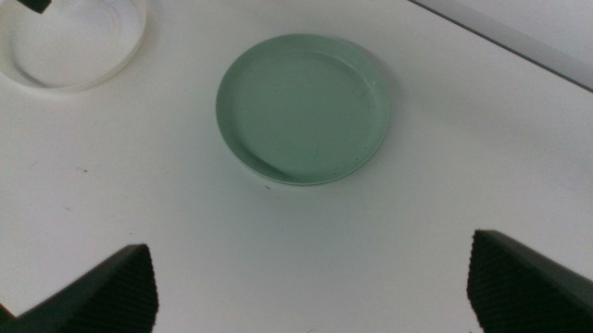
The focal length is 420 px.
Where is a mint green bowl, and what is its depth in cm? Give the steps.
Pixel: (303, 96)
Edges: (217, 109), (389, 109)
Size in pixels = 389 − 217 = 172 px
Actual size ≈ 18.8 cm
Distance from the camera = focal length × actual size ÷ size in pixels = 420 × 18.8 ÷ 172 = 45.9 cm
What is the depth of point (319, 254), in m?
0.412
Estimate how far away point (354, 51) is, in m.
0.478
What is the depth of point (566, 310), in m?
0.078
